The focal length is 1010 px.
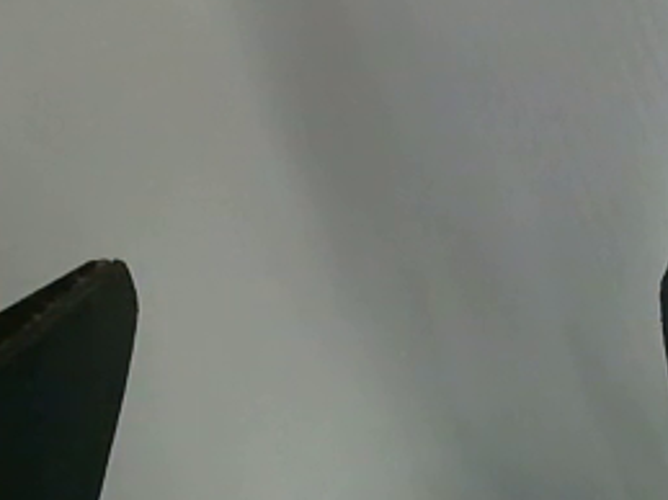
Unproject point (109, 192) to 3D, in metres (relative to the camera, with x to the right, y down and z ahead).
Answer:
(-0.074, -0.020, 0.339)

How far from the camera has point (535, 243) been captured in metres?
0.302

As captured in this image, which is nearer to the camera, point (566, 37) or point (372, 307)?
point (566, 37)

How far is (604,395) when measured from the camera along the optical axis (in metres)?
0.310

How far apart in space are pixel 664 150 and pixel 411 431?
4.79 inches

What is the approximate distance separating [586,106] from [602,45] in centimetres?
1.8

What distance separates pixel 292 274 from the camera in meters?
0.328

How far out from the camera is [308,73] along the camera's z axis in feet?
1.007

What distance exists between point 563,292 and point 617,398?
0.037m

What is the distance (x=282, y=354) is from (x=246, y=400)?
0.88 inches

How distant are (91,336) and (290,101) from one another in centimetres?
18.8

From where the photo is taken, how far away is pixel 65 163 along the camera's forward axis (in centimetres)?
34.1

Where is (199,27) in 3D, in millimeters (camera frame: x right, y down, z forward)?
(-42, -70, 312)

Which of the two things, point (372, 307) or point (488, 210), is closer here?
point (488, 210)

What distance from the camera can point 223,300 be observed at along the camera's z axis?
1.110 ft

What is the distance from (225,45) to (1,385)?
0.726 ft

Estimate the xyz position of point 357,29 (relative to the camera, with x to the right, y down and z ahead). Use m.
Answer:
(0.007, -0.066, 0.298)

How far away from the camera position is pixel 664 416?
0.306 m

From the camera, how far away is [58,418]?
0.121 m

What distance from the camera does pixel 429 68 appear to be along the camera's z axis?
29.6 centimetres

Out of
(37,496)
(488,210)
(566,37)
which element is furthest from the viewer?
(488,210)

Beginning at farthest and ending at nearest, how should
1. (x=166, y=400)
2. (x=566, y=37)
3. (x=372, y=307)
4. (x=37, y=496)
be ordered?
(x=166, y=400) > (x=372, y=307) > (x=566, y=37) > (x=37, y=496)

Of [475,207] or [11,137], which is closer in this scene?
[475,207]
